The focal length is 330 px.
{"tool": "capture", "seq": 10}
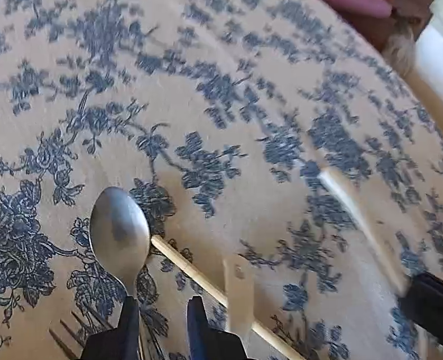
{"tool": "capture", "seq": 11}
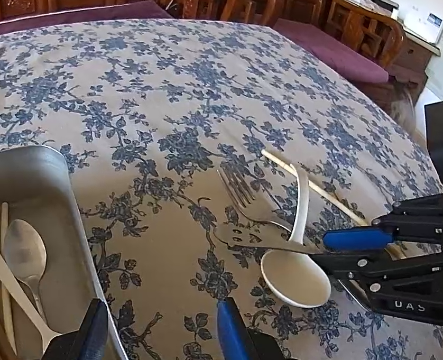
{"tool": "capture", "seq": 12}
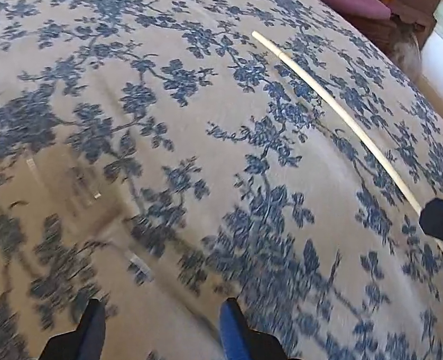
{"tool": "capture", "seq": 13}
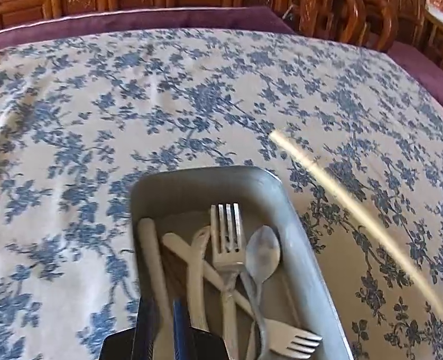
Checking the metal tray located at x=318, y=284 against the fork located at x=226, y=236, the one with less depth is the metal tray.
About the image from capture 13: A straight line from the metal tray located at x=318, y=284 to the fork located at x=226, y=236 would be 9 centimetres long.
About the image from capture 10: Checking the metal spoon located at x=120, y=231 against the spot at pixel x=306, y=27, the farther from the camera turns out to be the spot at pixel x=306, y=27.
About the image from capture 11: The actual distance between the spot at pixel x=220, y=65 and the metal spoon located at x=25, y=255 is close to 41 centimetres.
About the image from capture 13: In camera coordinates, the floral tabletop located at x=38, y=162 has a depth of 32 centimetres.
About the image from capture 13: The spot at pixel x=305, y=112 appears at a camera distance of 45 centimetres.
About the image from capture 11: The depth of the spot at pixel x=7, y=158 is 19 centimetres.
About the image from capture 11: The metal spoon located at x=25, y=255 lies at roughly 18 centimetres from the camera.
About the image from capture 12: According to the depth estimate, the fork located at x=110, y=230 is 15 centimetres from the camera.
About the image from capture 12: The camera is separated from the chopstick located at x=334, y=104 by 27 centimetres.
